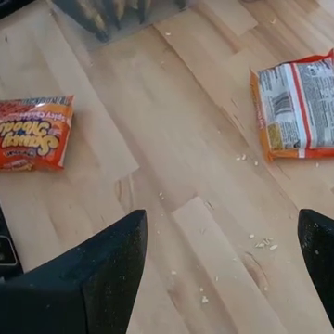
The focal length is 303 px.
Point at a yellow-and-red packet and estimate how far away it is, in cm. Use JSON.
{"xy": [303, 106], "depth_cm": 37.4}
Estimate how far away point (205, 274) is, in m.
0.355
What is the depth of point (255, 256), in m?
0.355
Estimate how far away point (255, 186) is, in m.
0.385
